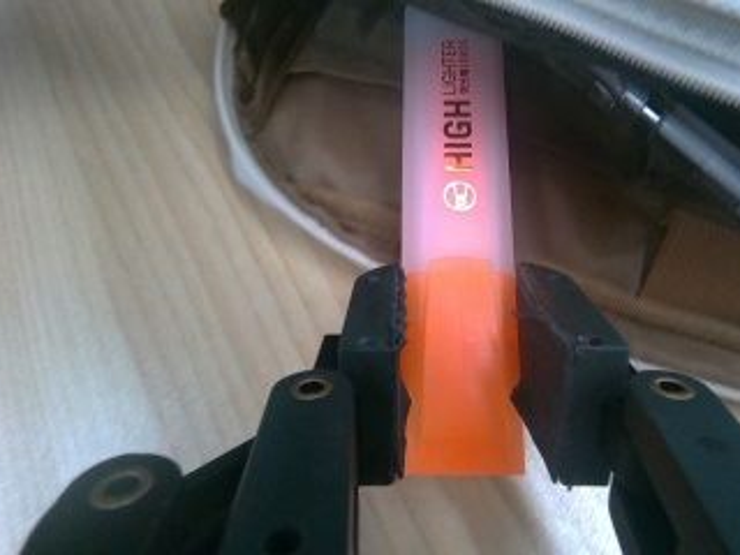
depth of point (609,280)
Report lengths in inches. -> 5.0
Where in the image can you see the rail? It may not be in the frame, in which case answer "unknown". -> unknown
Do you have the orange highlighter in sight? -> yes
